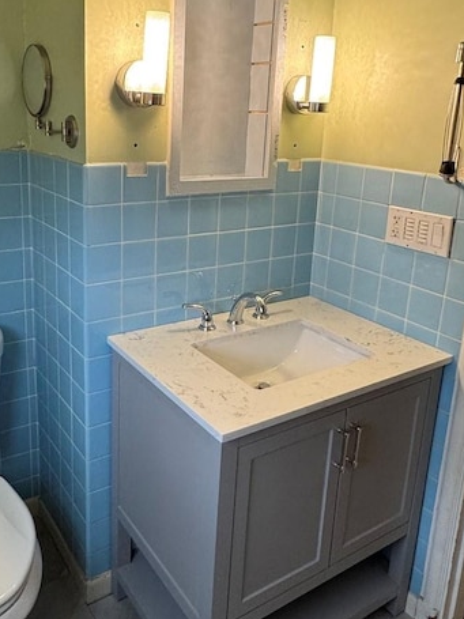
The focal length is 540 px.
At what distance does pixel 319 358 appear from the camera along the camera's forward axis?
1.72 metres

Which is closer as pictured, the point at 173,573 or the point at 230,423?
the point at 230,423

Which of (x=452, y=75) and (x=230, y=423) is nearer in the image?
(x=230, y=423)

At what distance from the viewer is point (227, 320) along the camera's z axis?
1697 millimetres

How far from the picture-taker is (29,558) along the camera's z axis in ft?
4.43

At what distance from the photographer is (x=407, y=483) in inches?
65.9

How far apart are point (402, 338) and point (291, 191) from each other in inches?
22.9

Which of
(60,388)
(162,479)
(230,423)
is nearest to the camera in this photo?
(230,423)

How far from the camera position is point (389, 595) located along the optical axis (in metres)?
1.78

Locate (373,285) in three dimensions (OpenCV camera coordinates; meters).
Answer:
(0.44, -0.09, 1.76)

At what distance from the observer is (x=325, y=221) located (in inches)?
73.7

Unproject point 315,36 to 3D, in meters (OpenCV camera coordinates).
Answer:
(0.26, -0.88, 1.65)

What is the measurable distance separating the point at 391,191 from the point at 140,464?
3.53 ft

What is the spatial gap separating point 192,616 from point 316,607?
1.56 ft

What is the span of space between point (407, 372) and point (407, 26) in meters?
0.97

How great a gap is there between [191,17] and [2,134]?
2.29 feet

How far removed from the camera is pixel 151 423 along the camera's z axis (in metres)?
1.43

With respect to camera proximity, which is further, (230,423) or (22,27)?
(22,27)

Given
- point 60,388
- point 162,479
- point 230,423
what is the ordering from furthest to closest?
1. point 60,388
2. point 162,479
3. point 230,423

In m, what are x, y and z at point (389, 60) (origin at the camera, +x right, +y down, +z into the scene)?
(0.46, -0.74, 1.56)

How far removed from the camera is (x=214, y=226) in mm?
1644

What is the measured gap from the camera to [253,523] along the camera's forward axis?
132cm

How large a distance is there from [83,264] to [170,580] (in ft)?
2.81
